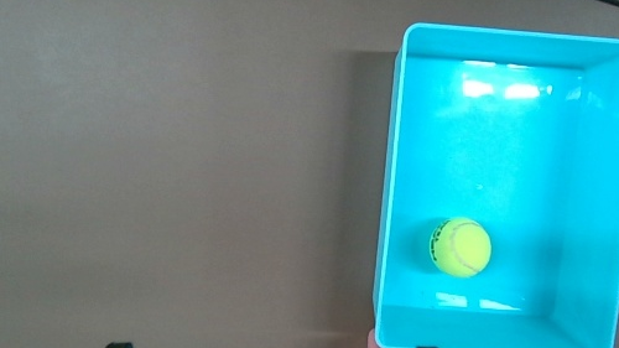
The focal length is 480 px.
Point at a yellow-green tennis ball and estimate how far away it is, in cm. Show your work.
Pixel: (459, 239)
Endpoints: (430, 247), (490, 247)
Span in pixels = 490 - 430 = 60 px
Real span ~ 6.3 cm
Distance = focal length * real span / span in pixels = 480 * 6.3 / 60 = 50.4 cm
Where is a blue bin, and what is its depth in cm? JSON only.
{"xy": [518, 128], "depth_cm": 56.2}
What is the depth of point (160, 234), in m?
0.574
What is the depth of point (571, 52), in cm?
49.3
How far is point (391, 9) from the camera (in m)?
0.547
